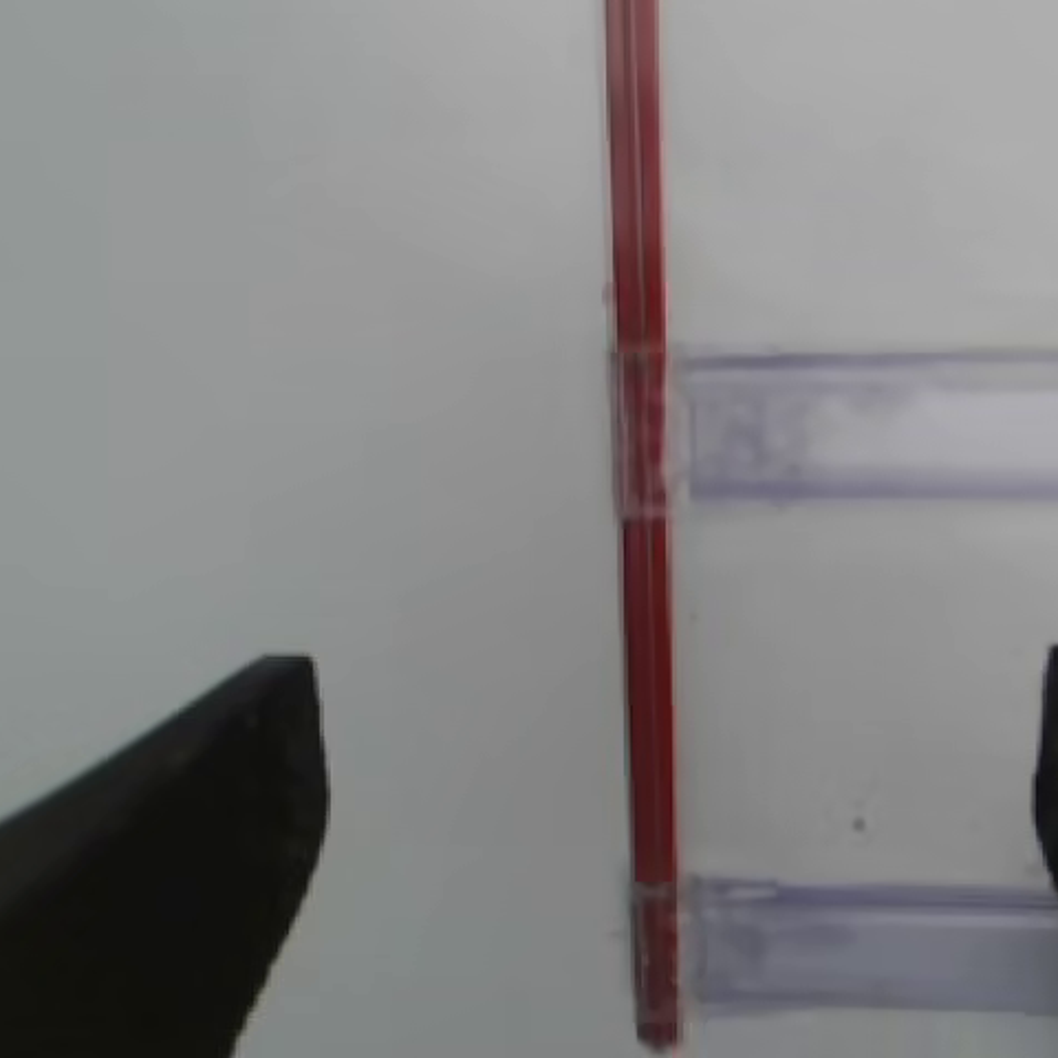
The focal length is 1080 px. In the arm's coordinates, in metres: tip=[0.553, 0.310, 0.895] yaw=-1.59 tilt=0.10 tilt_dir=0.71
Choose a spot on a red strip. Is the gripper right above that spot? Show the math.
Red strip: pixel (635, 93)
Going straight down, the gripper lands at: (712, 442)
Error right in the image ≈ -0.016 m
Error up in the image ≈ 0.073 m
Image right, in the arm's axes = (cos(yaw), sin(yaw)) = (cos(-1.59), sin(-1.59)) = (-0.019, -1.000)
Image up, in the arm's axes = (-sin(yaw), cos(yaw)) = (1.000, -0.019)
Move = error right · image right + error up · image up = -0.016 · (-0.019, -1.000) + 0.073 · (1.000, -0.019) = (0.073, 0.015) m
New position = tip + move = (0.553, 0.310) + (0.073, 0.015) = (0.626, 0.325) m
Length of the move = √(0.073² + 0.015²) = 0.075 m
Lined up (within 0.02 m)? 0.075 ≥ 0.02, so no
